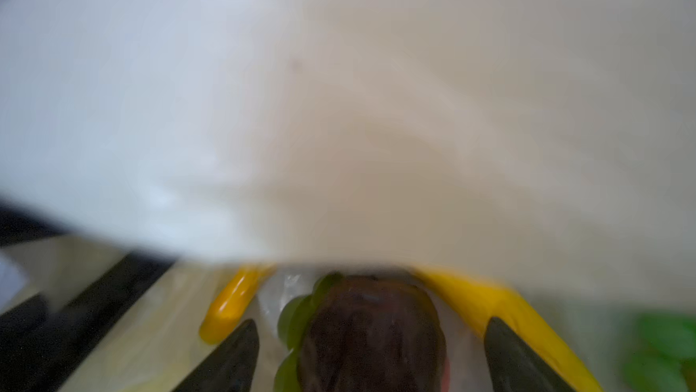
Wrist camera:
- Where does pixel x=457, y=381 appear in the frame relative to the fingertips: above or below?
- below
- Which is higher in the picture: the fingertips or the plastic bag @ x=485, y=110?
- the plastic bag @ x=485, y=110
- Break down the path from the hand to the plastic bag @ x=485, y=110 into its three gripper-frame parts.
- 67 mm right / 52 mm up / 100 mm forward
